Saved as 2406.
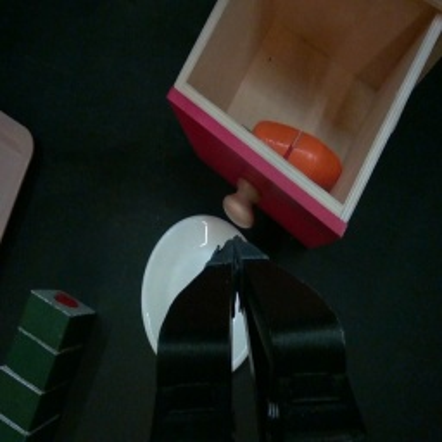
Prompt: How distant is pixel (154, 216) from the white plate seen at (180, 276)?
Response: Looks like 0.050 m.

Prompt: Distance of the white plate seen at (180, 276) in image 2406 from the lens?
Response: The depth is 0.240 m.

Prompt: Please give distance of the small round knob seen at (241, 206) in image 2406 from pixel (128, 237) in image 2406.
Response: My estimate is 0.123 m.

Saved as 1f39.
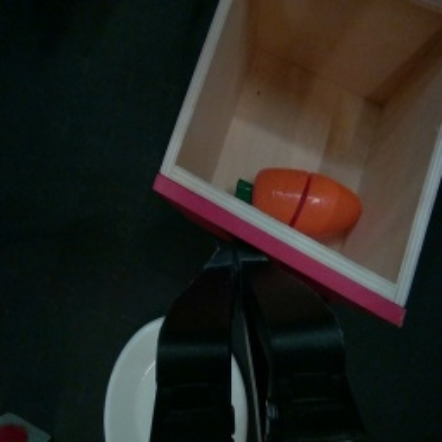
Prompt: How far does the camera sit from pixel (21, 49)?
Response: It's about 0.275 m away.

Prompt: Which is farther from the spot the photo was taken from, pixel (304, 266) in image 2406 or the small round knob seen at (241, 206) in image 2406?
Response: The more distant is pixel (304, 266) in image 2406.

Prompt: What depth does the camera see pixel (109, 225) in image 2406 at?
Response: Around 0.258 m.

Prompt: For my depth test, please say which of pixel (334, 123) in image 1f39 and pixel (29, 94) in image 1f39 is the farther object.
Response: Pixel (29, 94) in image 1f39.

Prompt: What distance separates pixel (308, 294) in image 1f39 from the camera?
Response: Estimated at 0.089 m.

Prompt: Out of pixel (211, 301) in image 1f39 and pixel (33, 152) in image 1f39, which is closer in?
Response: That's pixel (211, 301) in image 1f39.

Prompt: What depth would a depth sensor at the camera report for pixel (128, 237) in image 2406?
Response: About 0.254 m.

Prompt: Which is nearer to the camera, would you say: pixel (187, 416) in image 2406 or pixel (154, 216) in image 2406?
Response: The closer one is pixel (187, 416) in image 2406.

